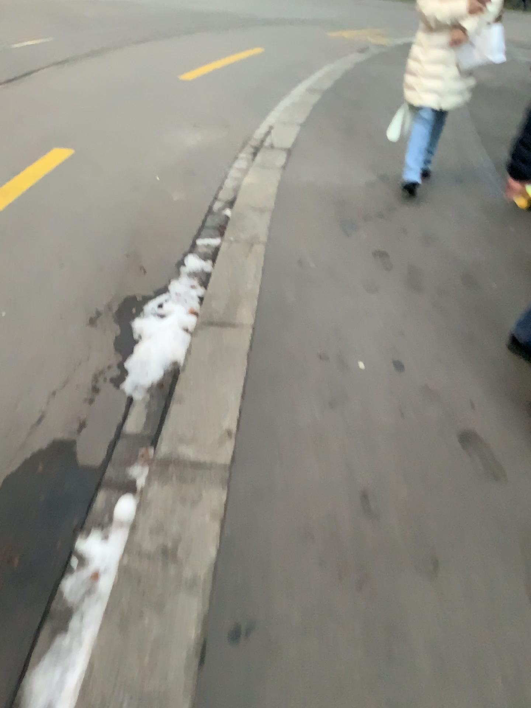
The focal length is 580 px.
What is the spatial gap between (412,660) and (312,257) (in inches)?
80.7

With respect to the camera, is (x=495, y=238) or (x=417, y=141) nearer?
(x=495, y=238)

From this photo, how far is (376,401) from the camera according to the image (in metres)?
2.05

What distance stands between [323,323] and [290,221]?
1.15 meters

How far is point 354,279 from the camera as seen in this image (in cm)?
280

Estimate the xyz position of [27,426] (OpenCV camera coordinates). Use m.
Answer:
(-0.81, 0.27, 1.99)

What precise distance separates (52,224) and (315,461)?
2.32 metres

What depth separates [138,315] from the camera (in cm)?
259

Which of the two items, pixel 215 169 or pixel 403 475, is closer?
pixel 403 475

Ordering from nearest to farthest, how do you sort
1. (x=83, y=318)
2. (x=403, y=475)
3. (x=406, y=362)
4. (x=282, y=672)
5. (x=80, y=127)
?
(x=282, y=672), (x=403, y=475), (x=406, y=362), (x=83, y=318), (x=80, y=127)

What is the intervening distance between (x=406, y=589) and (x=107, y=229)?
2.59 m

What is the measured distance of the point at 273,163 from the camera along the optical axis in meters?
4.47

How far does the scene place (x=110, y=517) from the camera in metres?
1.69

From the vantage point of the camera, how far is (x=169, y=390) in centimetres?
220

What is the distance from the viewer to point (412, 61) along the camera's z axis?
362cm

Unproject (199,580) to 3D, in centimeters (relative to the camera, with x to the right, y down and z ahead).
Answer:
(-16, 58, 144)

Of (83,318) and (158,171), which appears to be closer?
(83,318)

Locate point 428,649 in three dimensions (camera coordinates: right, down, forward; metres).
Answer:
(0.37, 0.69, 1.32)

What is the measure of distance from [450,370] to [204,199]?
7.30 feet

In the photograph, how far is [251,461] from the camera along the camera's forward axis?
1.78m

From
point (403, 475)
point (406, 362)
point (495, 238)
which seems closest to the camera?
point (403, 475)

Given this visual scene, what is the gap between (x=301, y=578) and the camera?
1.45 metres

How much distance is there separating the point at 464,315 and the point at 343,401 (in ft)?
2.88
